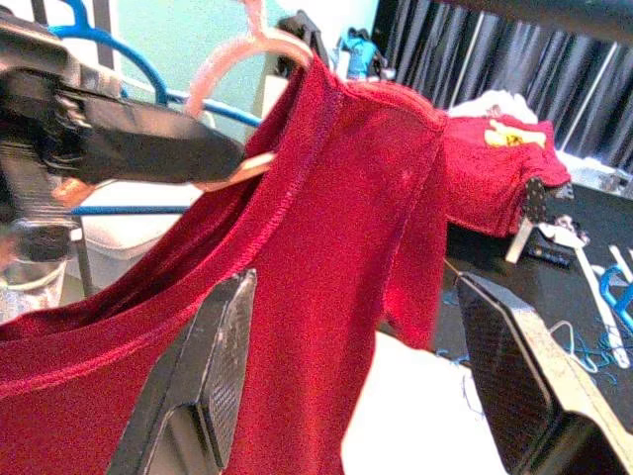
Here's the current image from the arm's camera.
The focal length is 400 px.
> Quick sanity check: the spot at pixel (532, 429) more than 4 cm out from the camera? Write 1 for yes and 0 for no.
1
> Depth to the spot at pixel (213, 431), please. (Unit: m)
That's 0.072 m.
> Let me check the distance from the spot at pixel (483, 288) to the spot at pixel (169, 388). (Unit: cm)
7.2 cm or so.
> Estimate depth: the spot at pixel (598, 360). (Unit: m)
Somewhere near 1.026 m.
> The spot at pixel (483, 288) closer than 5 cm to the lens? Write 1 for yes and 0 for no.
0
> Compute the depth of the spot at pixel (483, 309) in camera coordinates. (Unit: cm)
9.4 cm.
